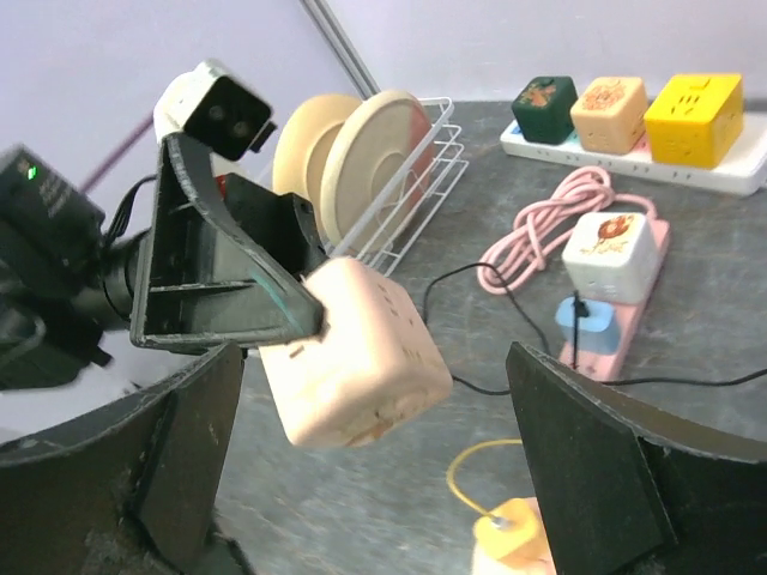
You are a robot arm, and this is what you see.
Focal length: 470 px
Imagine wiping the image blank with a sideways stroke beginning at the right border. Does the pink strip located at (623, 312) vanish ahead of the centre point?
yes

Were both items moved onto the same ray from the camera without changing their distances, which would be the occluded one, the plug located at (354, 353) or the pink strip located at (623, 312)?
the pink strip

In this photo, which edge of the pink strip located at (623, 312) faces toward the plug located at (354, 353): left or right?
left

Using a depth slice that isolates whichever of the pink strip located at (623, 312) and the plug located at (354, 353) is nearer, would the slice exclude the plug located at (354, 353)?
no

